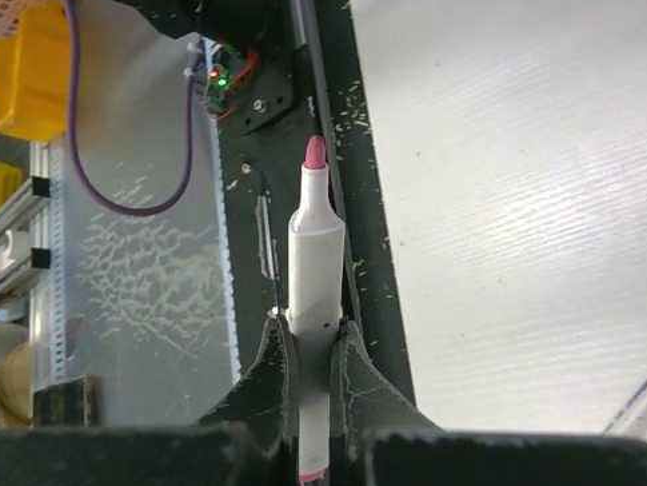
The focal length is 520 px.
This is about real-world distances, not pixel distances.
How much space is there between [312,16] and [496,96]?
7.73 inches

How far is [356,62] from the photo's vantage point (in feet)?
1.314

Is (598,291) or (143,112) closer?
(598,291)

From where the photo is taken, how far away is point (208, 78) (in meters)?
0.491

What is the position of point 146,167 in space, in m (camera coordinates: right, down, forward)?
(-0.195, -0.082, 0.576)

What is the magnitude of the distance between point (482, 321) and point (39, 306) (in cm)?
66.7

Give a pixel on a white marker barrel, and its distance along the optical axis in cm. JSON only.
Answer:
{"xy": [314, 261], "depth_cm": 11.8}

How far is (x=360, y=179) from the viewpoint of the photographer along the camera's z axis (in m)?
0.388

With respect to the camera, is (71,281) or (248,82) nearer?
(248,82)

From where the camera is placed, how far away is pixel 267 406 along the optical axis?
85mm

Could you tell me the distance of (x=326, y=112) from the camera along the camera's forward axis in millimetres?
415

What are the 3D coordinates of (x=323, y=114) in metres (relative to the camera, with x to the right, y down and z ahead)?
(0.000, -0.101, 0.415)

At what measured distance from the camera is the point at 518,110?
0.990ft

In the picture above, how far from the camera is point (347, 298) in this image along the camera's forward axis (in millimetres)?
372

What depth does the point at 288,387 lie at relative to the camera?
0.308 feet

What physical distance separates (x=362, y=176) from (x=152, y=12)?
192mm

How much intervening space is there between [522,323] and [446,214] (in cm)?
8.1

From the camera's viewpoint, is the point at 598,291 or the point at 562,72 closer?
the point at 598,291
